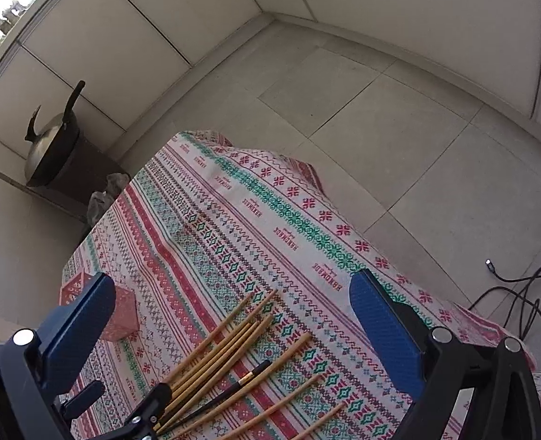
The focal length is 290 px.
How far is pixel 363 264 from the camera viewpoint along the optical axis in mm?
279

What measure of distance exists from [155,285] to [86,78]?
0.967 meters

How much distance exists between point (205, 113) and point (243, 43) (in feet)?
1.362

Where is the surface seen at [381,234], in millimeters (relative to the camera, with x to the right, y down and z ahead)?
(221, 32, 553)

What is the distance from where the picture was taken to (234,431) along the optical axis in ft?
0.831

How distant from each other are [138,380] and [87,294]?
35.5cm

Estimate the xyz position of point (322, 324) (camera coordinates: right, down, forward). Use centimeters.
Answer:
(5.3, 10.4, 27.6)

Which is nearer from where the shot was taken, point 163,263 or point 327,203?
point 327,203

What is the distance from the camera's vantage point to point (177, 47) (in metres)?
0.992

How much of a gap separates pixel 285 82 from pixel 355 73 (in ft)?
0.801

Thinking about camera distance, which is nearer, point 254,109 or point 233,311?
point 233,311

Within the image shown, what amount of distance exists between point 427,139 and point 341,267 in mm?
463

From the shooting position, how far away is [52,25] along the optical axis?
65.8 cm

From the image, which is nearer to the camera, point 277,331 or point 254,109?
point 277,331

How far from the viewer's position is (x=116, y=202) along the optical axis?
1.804 feet

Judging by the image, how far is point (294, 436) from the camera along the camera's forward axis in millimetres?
233

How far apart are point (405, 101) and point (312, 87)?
300mm

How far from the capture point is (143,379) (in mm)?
340

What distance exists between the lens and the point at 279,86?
89.6 cm

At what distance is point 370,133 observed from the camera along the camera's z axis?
2.154 ft

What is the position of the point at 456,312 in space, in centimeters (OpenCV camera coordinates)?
(19.8, 10.0, 25.3)

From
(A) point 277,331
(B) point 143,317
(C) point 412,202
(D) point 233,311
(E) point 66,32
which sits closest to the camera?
(A) point 277,331

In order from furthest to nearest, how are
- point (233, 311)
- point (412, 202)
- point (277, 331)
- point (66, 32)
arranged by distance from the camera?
1. point (66, 32)
2. point (412, 202)
3. point (233, 311)
4. point (277, 331)
